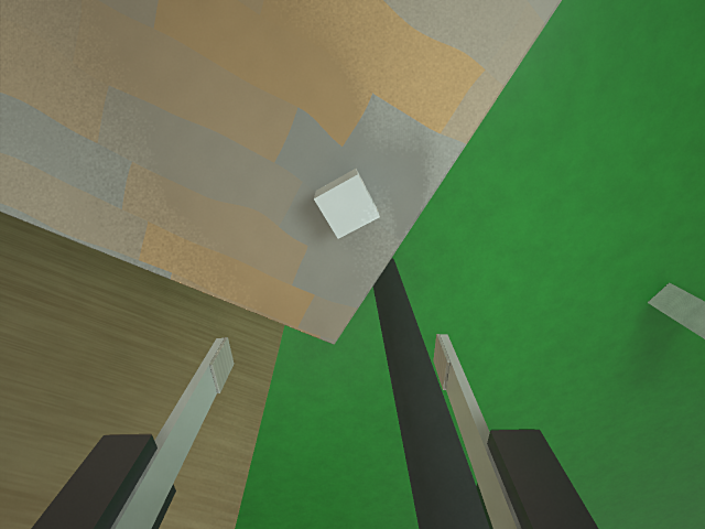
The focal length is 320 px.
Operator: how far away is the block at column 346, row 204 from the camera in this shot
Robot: Roughly 18.1 cm
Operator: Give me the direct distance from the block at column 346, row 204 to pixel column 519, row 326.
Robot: Roughly 125.4 cm
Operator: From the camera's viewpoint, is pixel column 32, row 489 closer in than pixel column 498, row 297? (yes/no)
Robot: Yes
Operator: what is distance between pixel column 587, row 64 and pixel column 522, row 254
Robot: Roughly 55.0 cm
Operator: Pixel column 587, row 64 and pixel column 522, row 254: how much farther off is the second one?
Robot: Roughly 24.4 cm
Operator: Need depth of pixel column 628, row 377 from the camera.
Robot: Roughly 136.8 cm
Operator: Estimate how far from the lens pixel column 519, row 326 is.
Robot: Roughly 122.0 cm
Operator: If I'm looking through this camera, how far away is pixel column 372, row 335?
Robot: Roughly 121.1 cm
